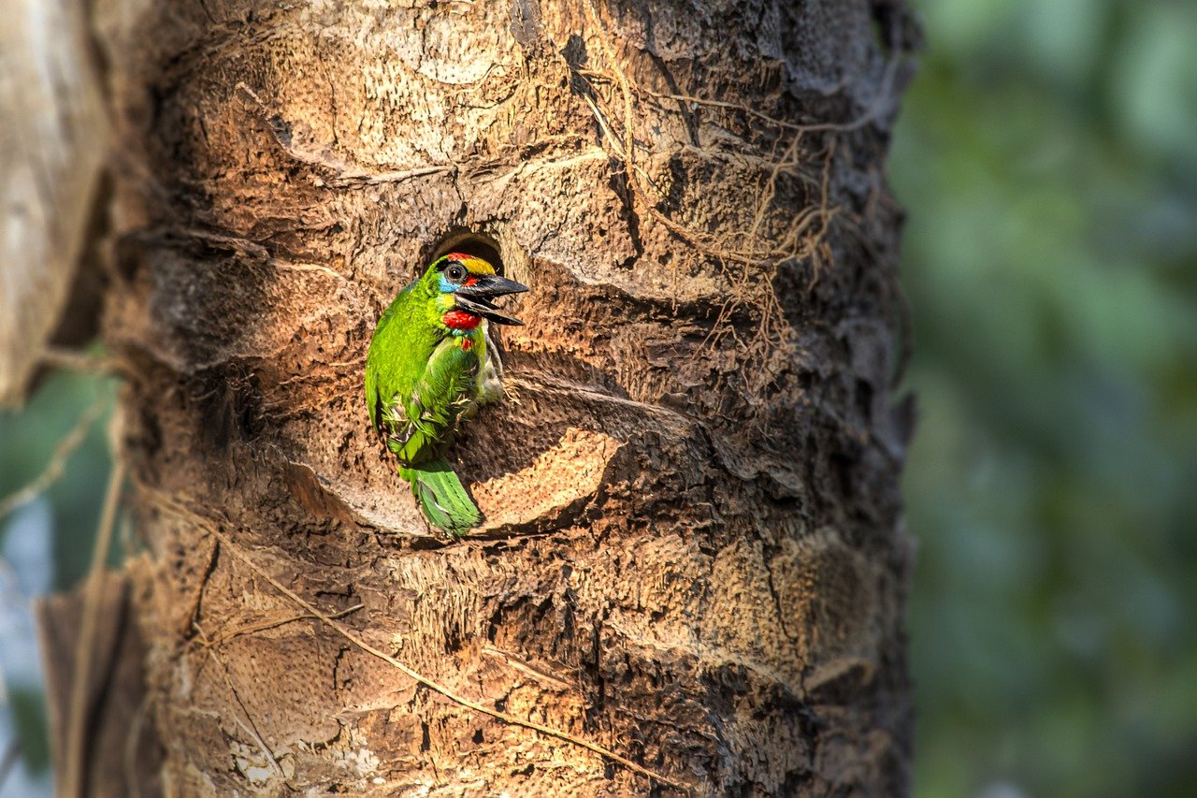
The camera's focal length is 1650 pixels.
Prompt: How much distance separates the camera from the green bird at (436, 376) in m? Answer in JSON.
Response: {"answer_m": 0.997}

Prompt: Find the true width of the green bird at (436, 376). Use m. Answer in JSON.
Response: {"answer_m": 0.082}

